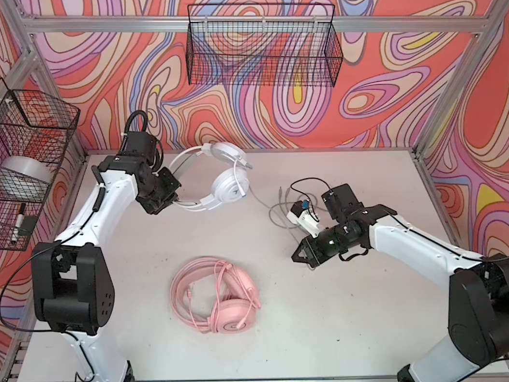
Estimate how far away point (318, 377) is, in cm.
79.2
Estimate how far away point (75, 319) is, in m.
0.487
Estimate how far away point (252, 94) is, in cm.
112.5
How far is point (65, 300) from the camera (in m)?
0.488
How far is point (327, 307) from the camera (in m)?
0.891
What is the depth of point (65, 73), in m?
1.042
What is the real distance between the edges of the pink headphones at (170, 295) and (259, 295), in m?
0.222
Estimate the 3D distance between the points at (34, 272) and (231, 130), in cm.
84.3
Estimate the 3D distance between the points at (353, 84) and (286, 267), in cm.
60.4
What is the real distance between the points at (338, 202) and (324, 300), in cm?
31.5
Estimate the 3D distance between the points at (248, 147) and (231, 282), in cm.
58.4
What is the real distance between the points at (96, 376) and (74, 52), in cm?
83.1
